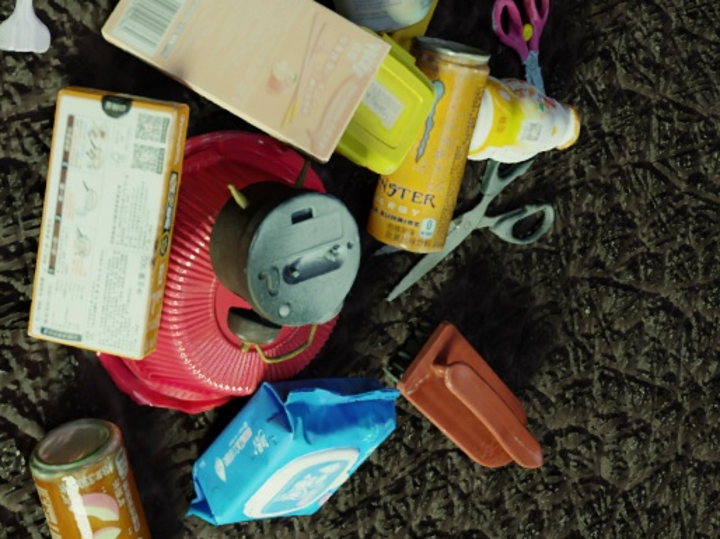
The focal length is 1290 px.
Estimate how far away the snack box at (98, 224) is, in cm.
76.7
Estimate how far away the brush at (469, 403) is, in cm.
97.8
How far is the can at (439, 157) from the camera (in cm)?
90.7
